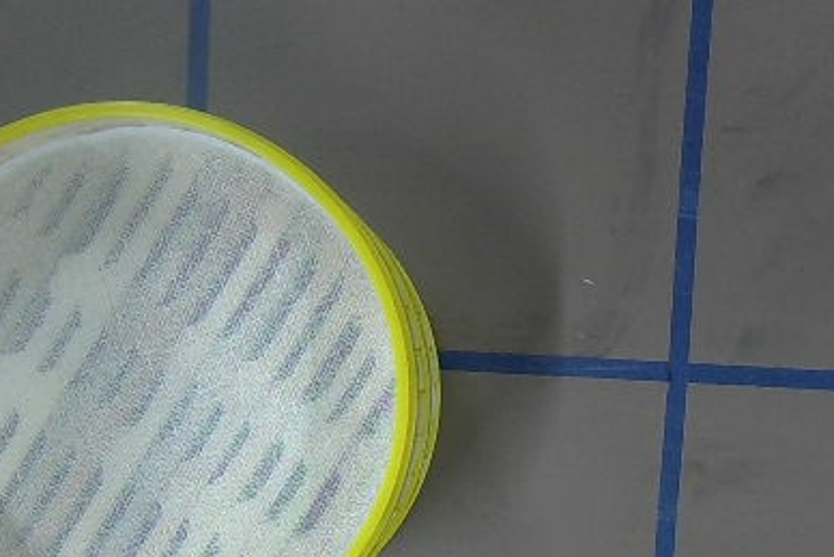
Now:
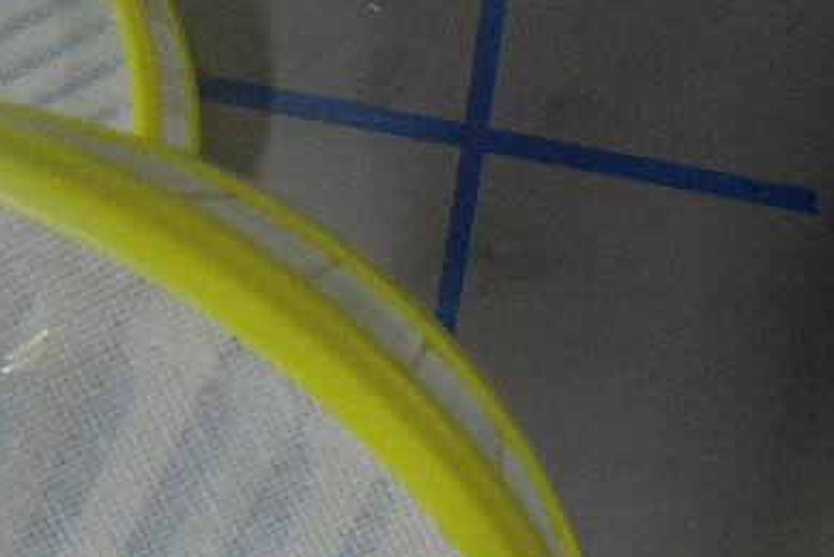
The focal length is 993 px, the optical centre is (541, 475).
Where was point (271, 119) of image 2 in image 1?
[502, 379]
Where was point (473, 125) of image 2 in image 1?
[677, 362]
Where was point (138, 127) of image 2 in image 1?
[416, 401]
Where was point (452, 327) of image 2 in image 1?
[672, 532]
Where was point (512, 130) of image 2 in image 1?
[710, 362]
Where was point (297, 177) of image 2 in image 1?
[533, 422]
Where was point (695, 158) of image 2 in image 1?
out of view
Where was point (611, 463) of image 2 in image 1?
out of view
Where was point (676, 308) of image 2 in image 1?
out of view
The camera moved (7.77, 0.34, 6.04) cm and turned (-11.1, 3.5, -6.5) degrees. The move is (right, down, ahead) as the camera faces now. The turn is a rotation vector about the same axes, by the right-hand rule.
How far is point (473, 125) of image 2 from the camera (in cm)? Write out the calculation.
Match in image 1: (677, 362)
Lens distortion: small
Without the rotation = (677, 362) rotated by (11.1, -3.5, 6.5) degrees = (643, 176)
Disparity in x = 643 − 473 = 170 px
Pixels from centre = 643 − 541 = 102 px
Depth = (focal length × move right − pixels from centre × move ahead) / disparity = (993 × 7.77 − 102 × 6.04) / 170 = (7715.61 − 616.08) / 170 = 7099.53 / 170 = 41.8 cm
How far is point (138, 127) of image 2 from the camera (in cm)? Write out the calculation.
Match in image 1: (416, 401)
Lens distortion: small
Without the rotation = (416, 401) rotated by (11.1, -3.5, 6.5) degrees = (369, 183)
Disparity in x = 369 − 138 = 231 px
Pixels from centre = 369 − 541 = -172 px
Depth = (focal length × move right − pixels from centre × move ahead) / disparity = (993 × 7.77 − (-172) × 6.04) / 231 = (7715.61 − (-1038.88)) / 231 = 8754.49 / 231 = 37.9 cm
